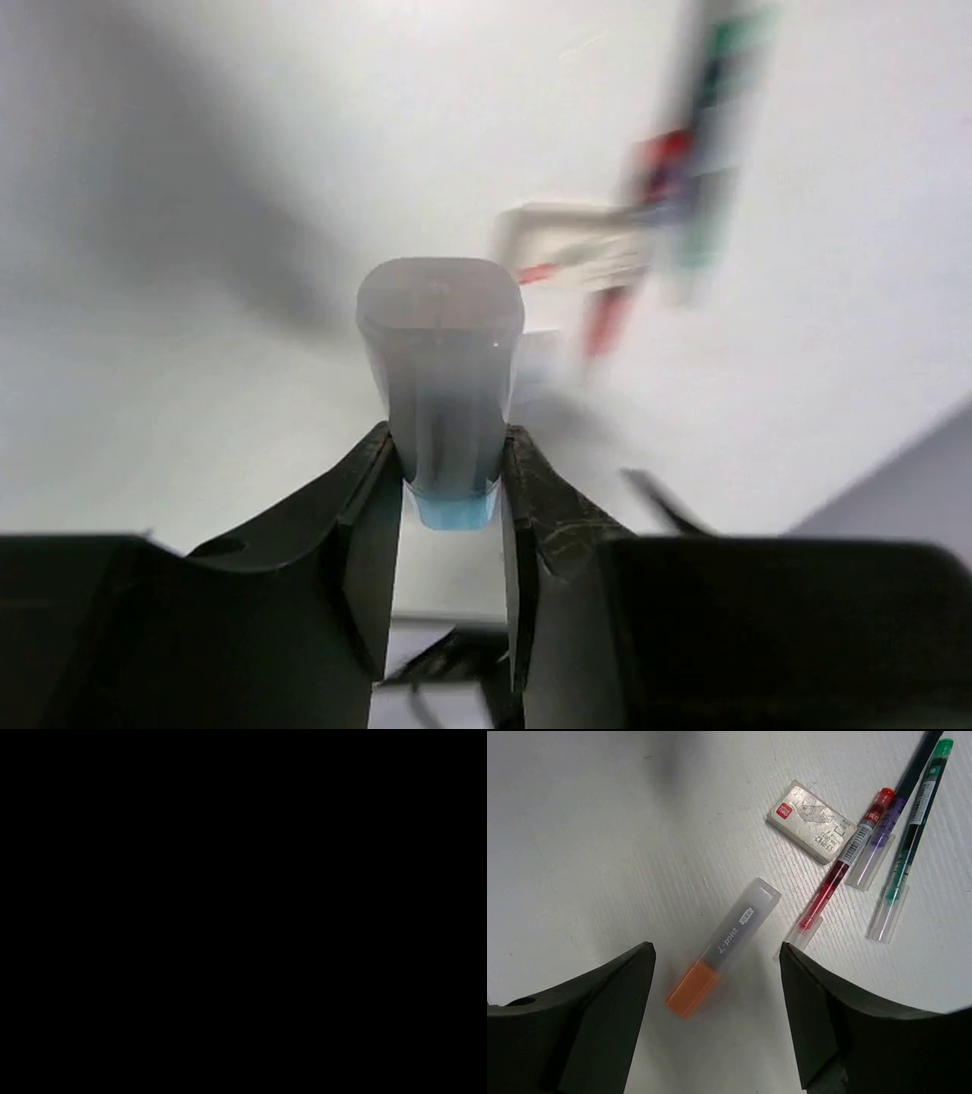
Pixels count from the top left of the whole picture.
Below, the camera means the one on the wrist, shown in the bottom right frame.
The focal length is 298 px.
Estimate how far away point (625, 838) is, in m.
0.228
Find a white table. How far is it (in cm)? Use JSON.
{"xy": [578, 829], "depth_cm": 23.1}
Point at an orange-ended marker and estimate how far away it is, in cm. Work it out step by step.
Position in the image: (723, 946)
Opposite edges: (673, 1013), (769, 886)
Size in the image = sqrt((769 - 673)**2 + (1013 - 886)**2) = 159 px
Physical size ~ 11.5 cm
Depth = focal length * physical size / size in the image = 298 * 11.5 / 159 = 21.6 cm
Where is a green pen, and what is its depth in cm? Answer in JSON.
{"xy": [909, 824], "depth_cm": 20.2}
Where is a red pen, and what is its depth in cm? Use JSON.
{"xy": [841, 871], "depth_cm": 20.5}
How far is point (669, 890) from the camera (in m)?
0.226
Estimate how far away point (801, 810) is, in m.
0.199
